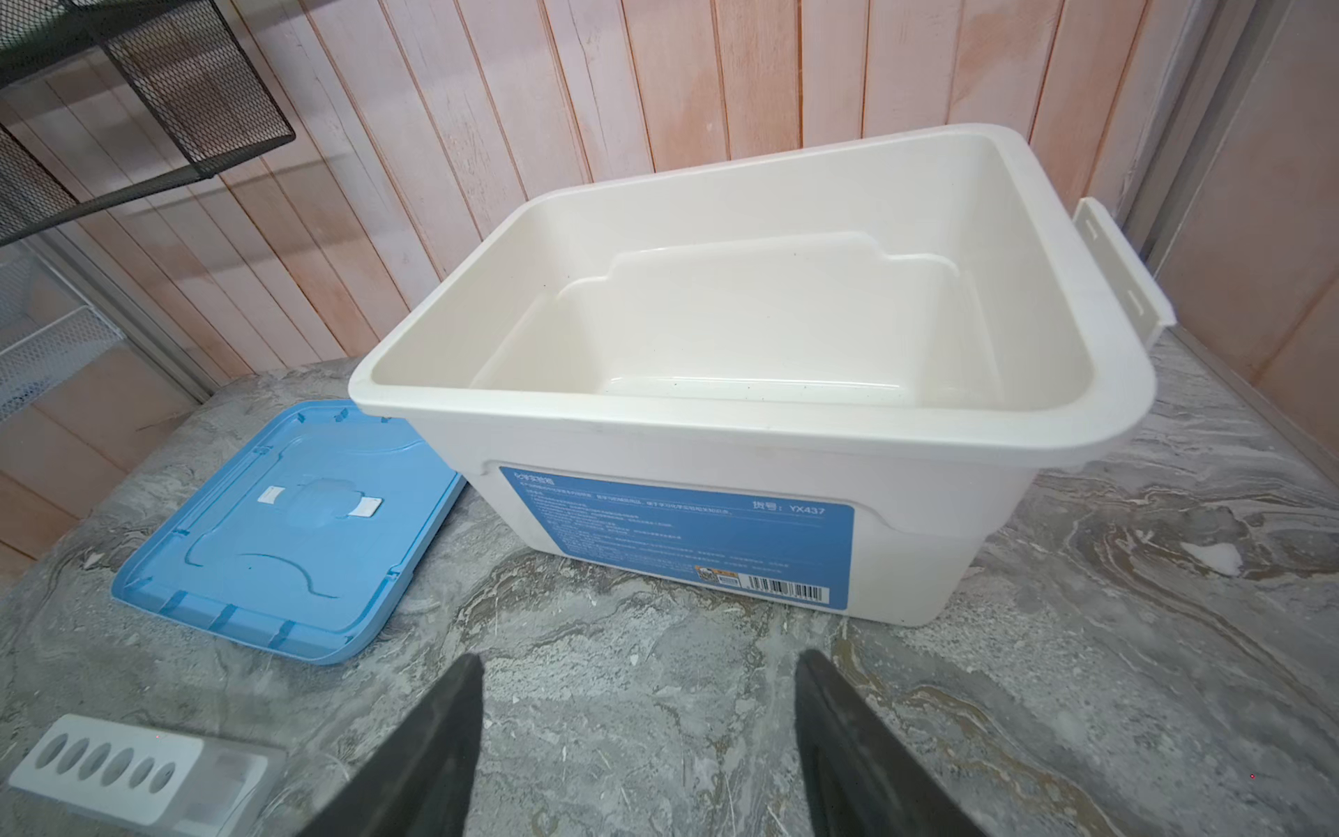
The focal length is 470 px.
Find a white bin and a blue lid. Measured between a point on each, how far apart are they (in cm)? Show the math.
White bin: pixel (755, 376), depth: about 41.1 cm
Blue lid: pixel (281, 562), depth: about 41.1 cm
Difference across the image: about 44.4 cm
Depth difference = 41.1 - 41.1 = 0.0 cm
Straight-line distance = sqrt(difference across the image^2 + depth difference^2) = sqrt(44.4^2 + 0.0^2) = 44.4 cm
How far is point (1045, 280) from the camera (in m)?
0.171
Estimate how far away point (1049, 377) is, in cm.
15.8
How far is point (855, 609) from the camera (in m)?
0.250
